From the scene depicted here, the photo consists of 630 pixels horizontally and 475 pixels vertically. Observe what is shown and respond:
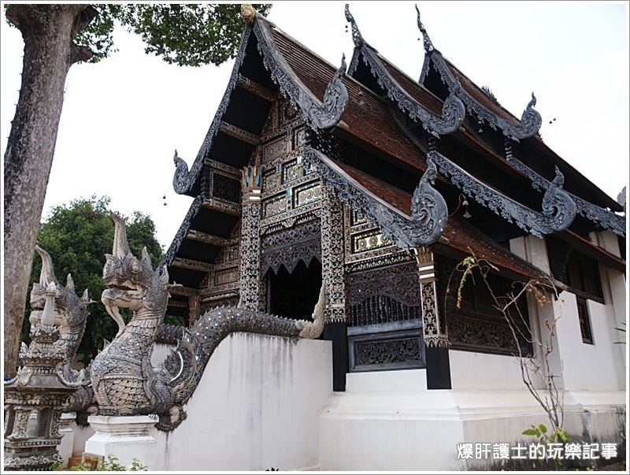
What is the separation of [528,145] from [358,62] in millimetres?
3403

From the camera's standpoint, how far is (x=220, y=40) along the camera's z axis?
895 centimetres

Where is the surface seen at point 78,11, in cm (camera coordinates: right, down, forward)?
(-268, -256, 631)

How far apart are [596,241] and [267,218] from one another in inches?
208

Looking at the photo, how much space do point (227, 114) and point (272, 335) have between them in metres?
3.94

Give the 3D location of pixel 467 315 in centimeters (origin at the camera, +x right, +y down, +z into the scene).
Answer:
(183, 93, 668)

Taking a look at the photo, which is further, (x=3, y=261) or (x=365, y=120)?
(x=365, y=120)

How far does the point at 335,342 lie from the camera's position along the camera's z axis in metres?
7.06

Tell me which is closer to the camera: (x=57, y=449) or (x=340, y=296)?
(x=57, y=449)

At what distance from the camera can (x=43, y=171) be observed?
5688mm

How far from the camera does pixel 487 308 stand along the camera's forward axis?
23.2 ft

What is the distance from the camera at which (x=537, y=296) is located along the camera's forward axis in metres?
6.41

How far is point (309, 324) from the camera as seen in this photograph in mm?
6914

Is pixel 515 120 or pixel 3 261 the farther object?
pixel 515 120

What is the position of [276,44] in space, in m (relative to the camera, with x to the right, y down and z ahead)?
(-0.56, -2.82, 8.16)

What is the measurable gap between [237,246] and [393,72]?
14.6ft

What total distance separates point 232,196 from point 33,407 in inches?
204

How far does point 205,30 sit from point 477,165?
490cm

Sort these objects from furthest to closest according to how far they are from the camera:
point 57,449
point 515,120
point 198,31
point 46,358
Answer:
point 515,120 → point 198,31 → point 57,449 → point 46,358

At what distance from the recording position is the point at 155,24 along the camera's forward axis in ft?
28.0

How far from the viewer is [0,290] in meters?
4.45

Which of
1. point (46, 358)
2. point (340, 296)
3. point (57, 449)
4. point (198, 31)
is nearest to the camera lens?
point (46, 358)

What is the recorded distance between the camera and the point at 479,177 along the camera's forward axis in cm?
912
